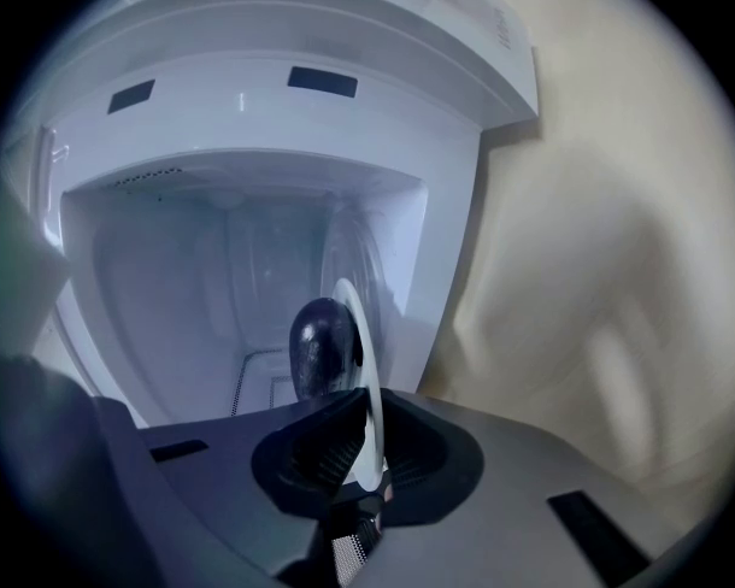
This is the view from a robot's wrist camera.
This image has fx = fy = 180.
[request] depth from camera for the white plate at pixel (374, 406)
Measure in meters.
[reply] I'd say 0.092 m.
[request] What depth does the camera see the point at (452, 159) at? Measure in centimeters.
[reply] Somewhere near 7.2 cm.
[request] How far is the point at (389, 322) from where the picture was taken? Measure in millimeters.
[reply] That's 115 mm.
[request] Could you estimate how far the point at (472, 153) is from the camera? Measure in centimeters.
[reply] Looks like 7.3 cm.
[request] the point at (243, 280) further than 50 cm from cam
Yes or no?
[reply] no
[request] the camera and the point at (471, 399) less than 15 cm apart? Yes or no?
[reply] yes
